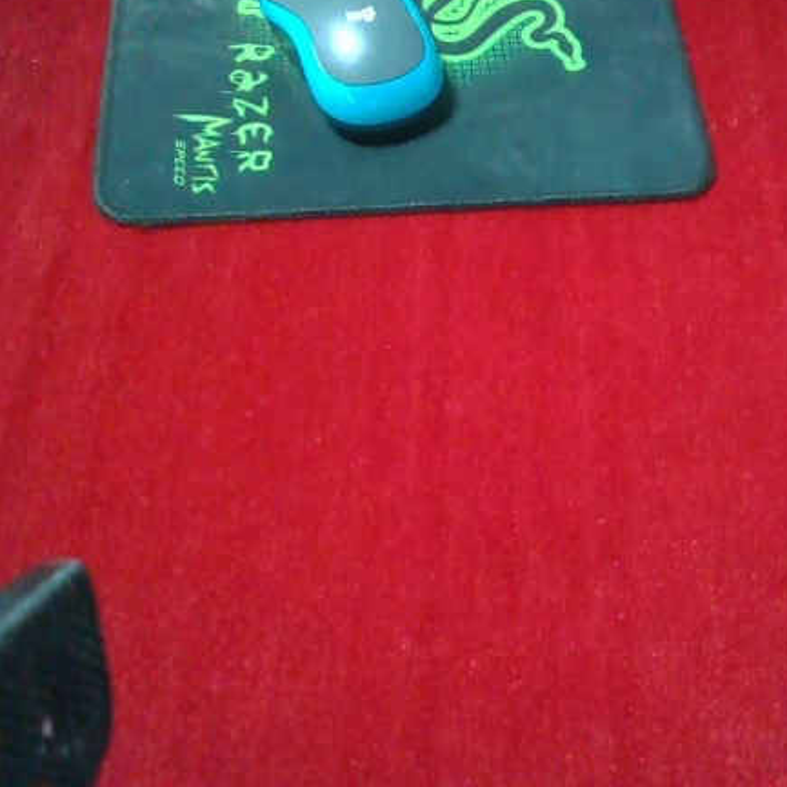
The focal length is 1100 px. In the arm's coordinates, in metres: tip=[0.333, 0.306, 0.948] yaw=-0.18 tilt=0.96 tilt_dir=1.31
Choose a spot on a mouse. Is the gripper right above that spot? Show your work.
Mouse: at (355, 28)
Going straight down, the gripper lands: below the image
Error right in the image ≈ -0.044 m
Error up in the image ≈ 0.296 m
Image right, in the arm's axes = (cos(yaw), sin(yaw)) = (cos(-0.18), sin(-0.18)) = (0.984, -0.179)
Image up, in the arm's axes = (-sin(yaw), cos(yaw)) = (0.179, 0.984)
Move = error right × image right + error up × image up = -0.044 × (0.984, -0.179) + 0.296 × (0.179, 0.984) = (0.010, 0.299) m
Target = tip + move = (0.333, 0.306) + (0.010, 0.299) = (0.343, 0.605) m
Distance to move = √(0.010² + 0.299²) = 0.299 m
Lined up (within 0.02 m)? 0.299 ≥ 0.02, so no
